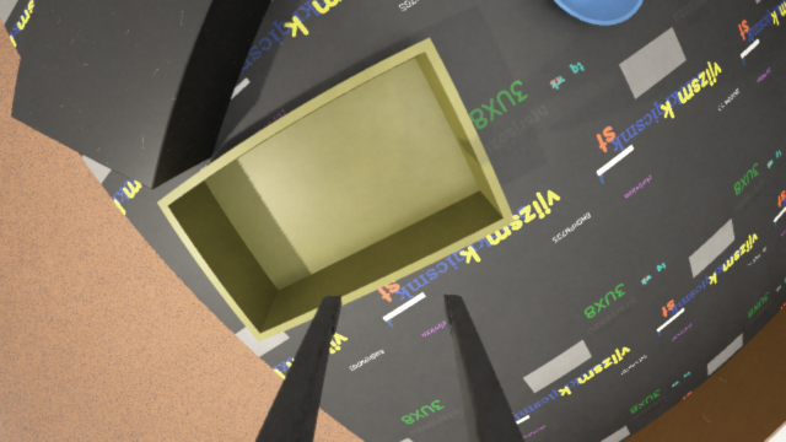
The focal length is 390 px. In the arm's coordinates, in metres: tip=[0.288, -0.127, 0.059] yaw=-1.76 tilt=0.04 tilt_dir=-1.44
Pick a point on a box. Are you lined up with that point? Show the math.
Box: pixel (134, 79)
Going straight down, the gripper lands at: (386, 202)
Gap right in the picture: about -0.126 m
Gap up in the picture: about 0.096 m
Picture right, in the arm's axes = (cos(yaw), sin(yaw)) = (cos(-1.76), sin(-1.76)) = (-0.188, -0.982)
Picture up, in the arm's axes = (-sin(yaw), cos(yaw)) = (0.982, -0.188)
Move = gap right * picture right + gap up * picture up = -0.126 * (-0.188, -0.982) + 0.096 * (0.982, -0.188) = (0.118, 0.106) m
Goal = tip + move = (0.288, -0.127) + (0.118, 0.106) = (0.406, -0.021) m
Distance to move = sqrt(0.118^2 + 0.106^2) = 0.159 m
Lined up (within 0.02 m)? 0.159 >= 0.02, so no
